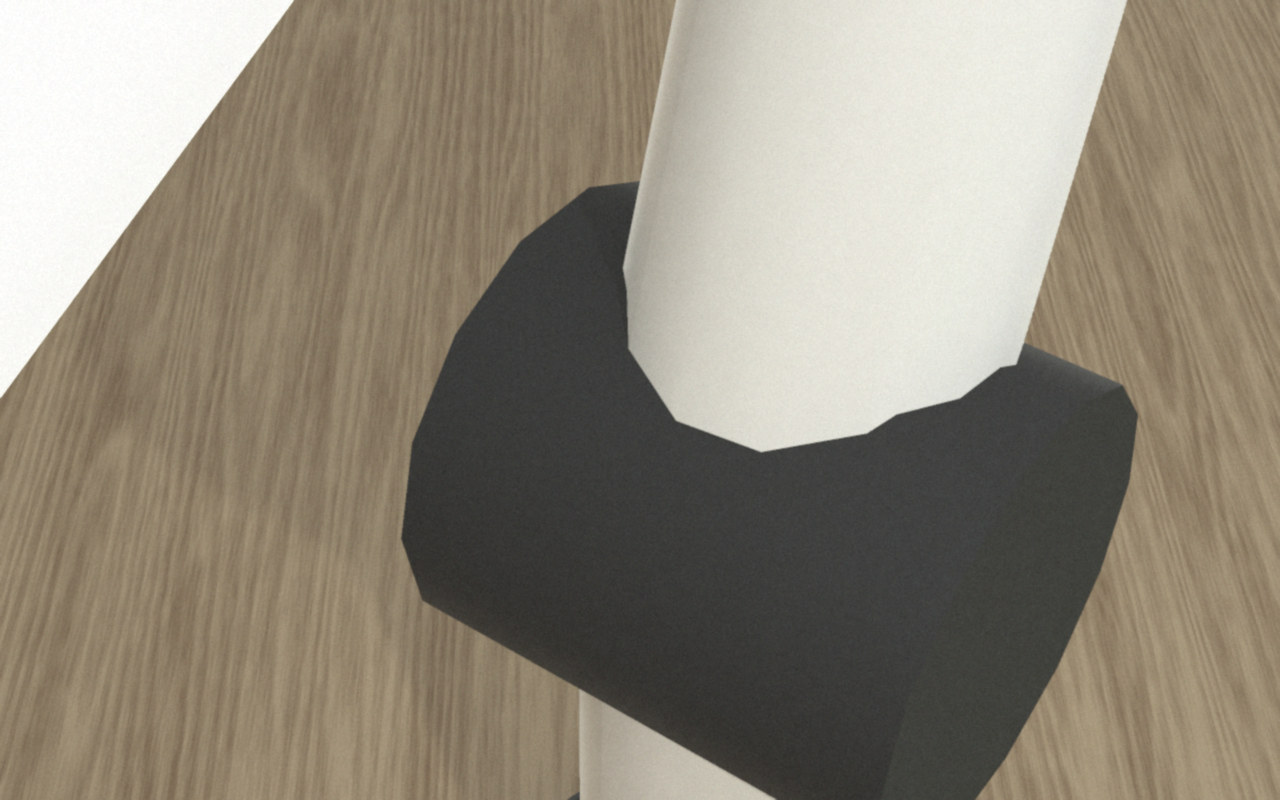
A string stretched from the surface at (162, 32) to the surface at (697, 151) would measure 24.0 centimetres.
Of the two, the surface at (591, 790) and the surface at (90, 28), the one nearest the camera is the surface at (90, 28).
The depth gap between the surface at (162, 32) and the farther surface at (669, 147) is 24.2 centimetres.
